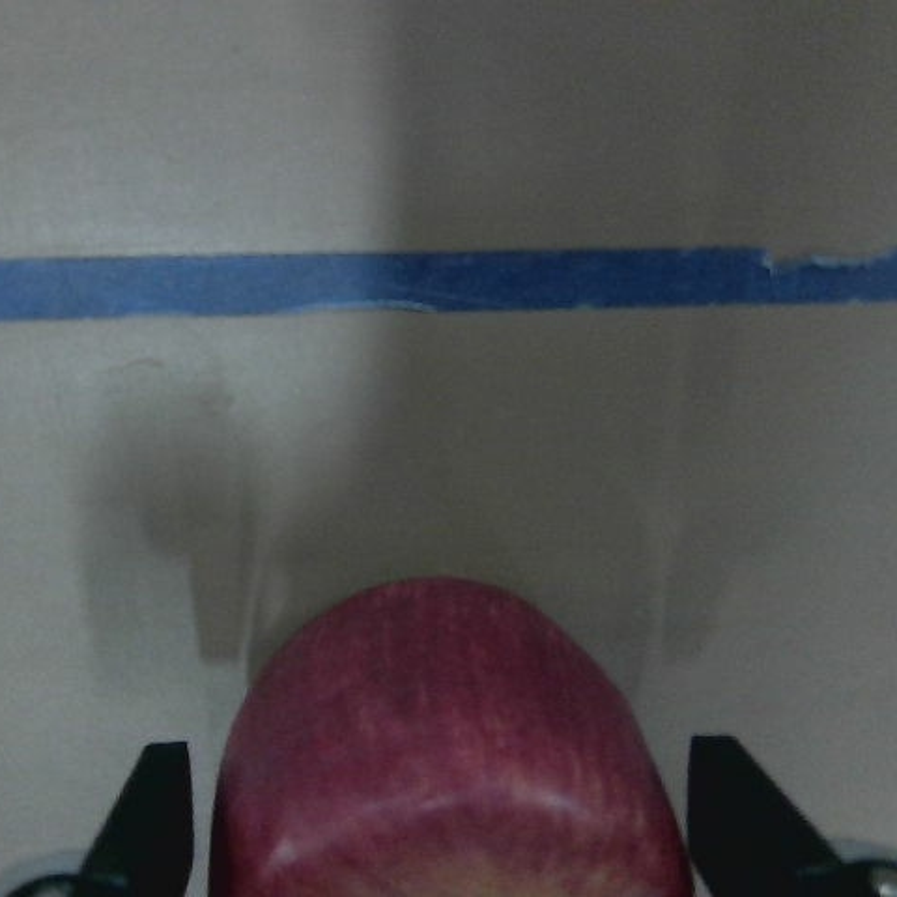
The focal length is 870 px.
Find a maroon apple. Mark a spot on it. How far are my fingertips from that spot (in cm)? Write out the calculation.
Where the fingertips would meet: at (434, 762), depth ≈ 16.0 cm
Maroon apple: at (430, 746), depth ≈ 12.3 cm
Ahead = object depth - fingertip depth = 12.3 - 16.0 = -3.7 cm
Right of the fingertips ≈ -0.3 cm
Down from the fingertips ≈ -1.6 cm
Distance = √(ahead² + right² + down²) = √((-3.7)² + (-0.3)² + (-1.6)²) = 4.0 cm
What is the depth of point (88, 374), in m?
0.146
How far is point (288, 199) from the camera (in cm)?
13.9
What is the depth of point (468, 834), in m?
0.118
